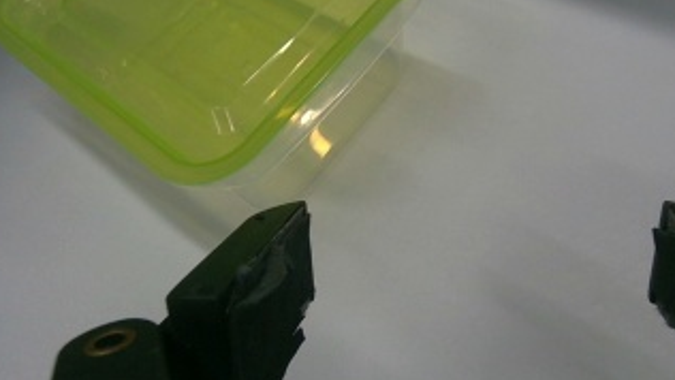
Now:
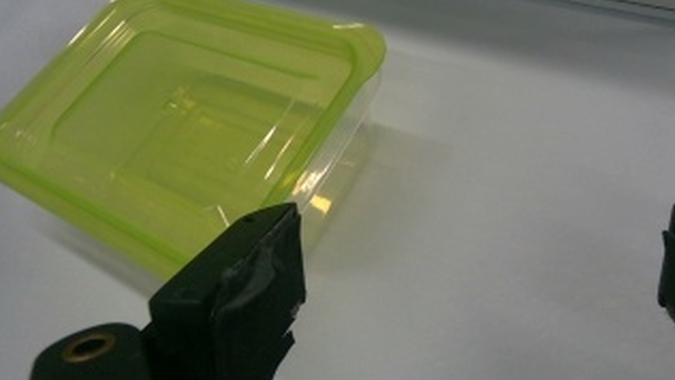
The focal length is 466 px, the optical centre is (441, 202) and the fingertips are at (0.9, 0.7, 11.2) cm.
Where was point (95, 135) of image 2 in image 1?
[108, 15]
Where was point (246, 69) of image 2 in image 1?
out of view
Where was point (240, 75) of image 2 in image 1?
out of view
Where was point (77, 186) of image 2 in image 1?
[87, 68]
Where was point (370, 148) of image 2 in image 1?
[396, 76]
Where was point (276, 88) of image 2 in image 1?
out of view
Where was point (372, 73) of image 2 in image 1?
out of view
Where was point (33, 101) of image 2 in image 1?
out of view
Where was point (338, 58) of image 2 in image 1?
out of view
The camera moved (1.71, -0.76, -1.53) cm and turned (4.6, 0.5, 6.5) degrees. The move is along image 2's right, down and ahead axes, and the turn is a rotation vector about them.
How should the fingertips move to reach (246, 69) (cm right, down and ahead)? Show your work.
In image 1: out of view, so can't triangulate
Depth by eye ≈ 20.5 cm
Right of the camera = (x - centre x) * depth / focal length = (246 - 441) * 20.5 / 466 = -8.6 cm
Down from the camera = (y - centre y) * depth / focal length = (69 - 202) * 20.5 / 466 = -5.9 cm
Offset = (right, down, depth) - fingertips = (-8.6, -5.9, 20.5) - (0.9, 0.7, 11.2) = (-9.5, -6.6, 9.3) cm
Between the fingers? no
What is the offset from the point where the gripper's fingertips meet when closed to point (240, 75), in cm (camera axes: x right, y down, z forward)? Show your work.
In image 1: out of view, so can't triangulate
Depth by eye ≈ 20.5 cm
Right of the camera = (x - centre x) * depth / focal length = (240 - 441) * 20.5 / 466 = -8.8 cm
Down from the camera = (y - centre y) * depth / focal length = (75 - 202) * 20.5 / 466 = -5.6 cm
Offset = (right, down, depth) - fingertips = (-8.8, -5.6, 20.5) - (0.9, 0.7, 11.2) = (-9.7, -6.3, 9.3) cm
Between the fingers? no
